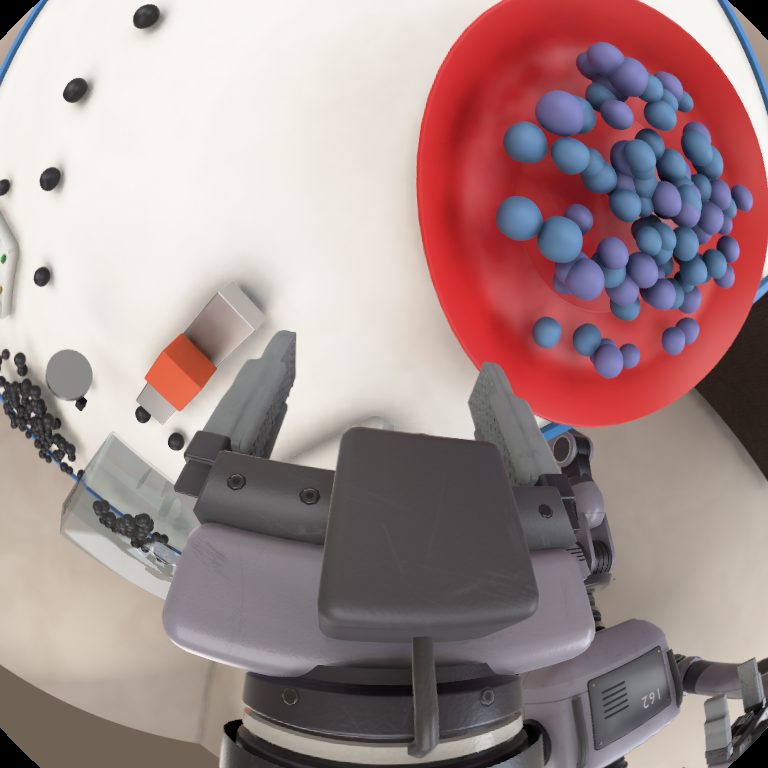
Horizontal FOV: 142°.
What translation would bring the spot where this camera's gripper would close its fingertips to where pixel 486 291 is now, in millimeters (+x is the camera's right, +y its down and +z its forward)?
(85, -71, 88)

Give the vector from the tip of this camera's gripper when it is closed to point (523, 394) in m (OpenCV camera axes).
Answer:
(0.119, 0.017, 0.092)

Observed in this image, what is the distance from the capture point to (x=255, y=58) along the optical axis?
0.467ft

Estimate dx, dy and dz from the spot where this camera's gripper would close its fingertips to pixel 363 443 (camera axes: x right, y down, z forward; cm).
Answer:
(-0.6, 1.8, -10.5)

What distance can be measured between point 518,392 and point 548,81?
27.4cm

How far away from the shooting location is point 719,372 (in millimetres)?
611

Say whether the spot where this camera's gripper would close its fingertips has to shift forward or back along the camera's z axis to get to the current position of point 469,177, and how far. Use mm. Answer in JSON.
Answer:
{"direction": "forward", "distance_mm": 36}

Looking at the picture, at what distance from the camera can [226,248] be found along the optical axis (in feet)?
0.825

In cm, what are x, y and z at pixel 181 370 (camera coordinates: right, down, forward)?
(-17.4, -1.2, 22.7)

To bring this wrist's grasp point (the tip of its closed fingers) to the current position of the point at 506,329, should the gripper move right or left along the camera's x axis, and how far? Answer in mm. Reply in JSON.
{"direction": "right", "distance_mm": 108}

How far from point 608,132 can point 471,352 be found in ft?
0.837

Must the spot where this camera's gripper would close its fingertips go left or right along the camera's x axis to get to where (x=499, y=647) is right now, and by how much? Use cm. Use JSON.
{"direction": "right", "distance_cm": 2.0}

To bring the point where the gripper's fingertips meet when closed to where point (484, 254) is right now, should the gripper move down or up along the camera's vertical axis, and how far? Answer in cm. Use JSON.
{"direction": "up", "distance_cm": 9.9}

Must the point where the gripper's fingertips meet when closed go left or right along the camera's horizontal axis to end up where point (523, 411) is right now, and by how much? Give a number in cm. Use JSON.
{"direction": "right", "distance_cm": 5.7}

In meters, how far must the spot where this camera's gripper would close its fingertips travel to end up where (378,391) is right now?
0.190

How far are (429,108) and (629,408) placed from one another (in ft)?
1.080

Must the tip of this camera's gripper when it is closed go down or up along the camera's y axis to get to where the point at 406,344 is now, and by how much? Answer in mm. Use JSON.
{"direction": "up", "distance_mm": 32}

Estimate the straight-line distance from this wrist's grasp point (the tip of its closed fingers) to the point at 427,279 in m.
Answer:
0.148

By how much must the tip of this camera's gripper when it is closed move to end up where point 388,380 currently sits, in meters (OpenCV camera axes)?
(0.003, 0.004, 0.180)

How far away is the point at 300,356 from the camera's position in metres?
0.322
